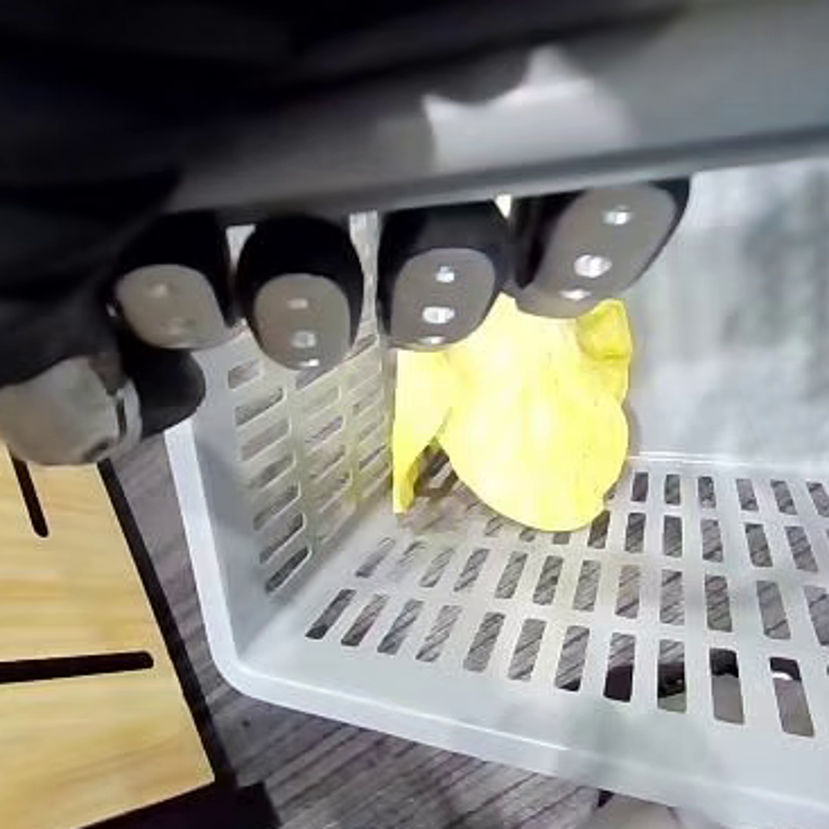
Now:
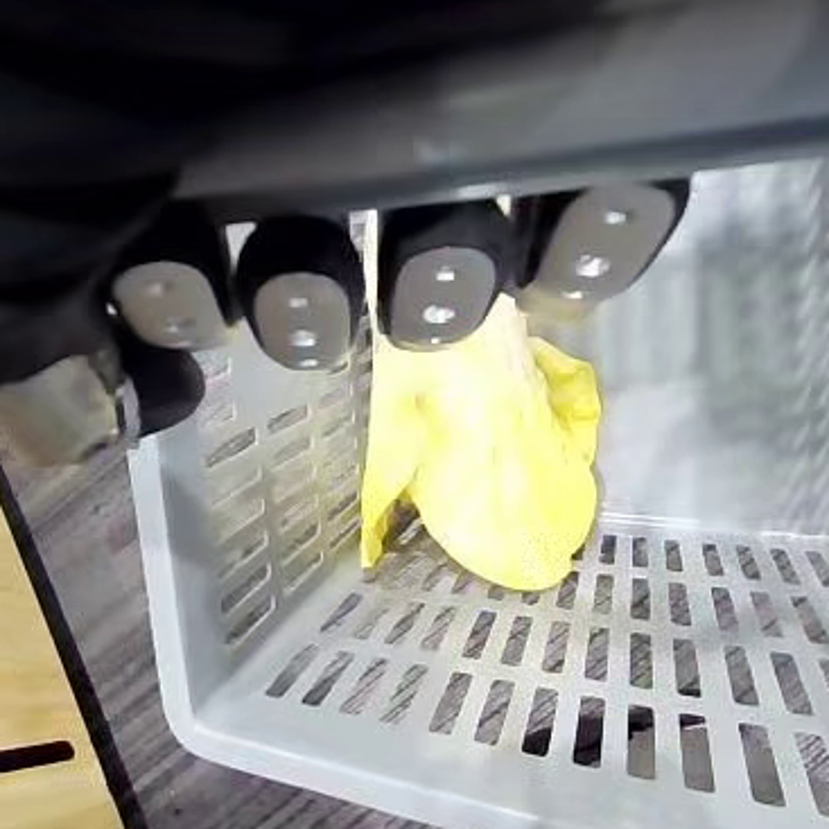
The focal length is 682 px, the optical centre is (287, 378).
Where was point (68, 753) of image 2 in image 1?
[148, 662]
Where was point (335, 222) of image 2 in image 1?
on the gripper
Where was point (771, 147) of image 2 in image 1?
on the gripper
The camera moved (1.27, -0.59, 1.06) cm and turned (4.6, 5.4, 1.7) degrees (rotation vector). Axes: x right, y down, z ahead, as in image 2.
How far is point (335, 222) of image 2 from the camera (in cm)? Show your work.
In image 1: it moves with the camera, so can't triangulate
Estimated depth ≈ 9.0 cm
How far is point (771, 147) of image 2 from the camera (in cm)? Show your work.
In image 1: it moves with the camera, so can't triangulate
Estimated depth ≈ 6.3 cm
